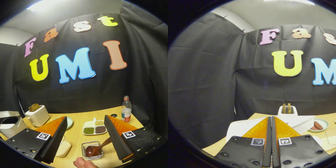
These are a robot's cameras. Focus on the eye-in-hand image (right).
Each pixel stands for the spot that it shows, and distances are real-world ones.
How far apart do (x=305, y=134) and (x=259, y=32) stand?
1518mm

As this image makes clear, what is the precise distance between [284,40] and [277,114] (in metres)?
1.021

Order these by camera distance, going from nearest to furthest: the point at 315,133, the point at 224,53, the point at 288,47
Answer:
1. the point at 315,133
2. the point at 288,47
3. the point at 224,53

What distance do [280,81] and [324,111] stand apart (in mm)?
651

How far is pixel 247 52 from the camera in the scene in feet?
3.119

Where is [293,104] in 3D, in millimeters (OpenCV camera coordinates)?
(417, 241, 645)

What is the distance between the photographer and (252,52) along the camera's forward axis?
92.2cm

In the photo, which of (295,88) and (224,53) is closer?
(295,88)

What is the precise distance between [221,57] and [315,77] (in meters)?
1.045

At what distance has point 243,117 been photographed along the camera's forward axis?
967 mm

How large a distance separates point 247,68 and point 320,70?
0.830m

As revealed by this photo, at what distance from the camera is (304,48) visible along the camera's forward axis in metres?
0.592

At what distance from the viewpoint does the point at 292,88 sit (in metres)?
0.660

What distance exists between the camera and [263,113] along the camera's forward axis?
82.1 centimetres

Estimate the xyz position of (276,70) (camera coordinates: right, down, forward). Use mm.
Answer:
(262, -167, 747)

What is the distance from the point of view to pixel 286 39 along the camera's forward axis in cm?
70.9

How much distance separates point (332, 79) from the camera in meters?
0.413

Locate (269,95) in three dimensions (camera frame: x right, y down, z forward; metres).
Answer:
(0.188, 0.143, 0.781)

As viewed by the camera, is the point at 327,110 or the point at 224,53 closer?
the point at 327,110

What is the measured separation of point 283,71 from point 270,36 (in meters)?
0.623

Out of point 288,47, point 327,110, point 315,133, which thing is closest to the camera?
point 315,133

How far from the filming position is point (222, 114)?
771 millimetres

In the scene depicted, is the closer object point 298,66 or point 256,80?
point 298,66
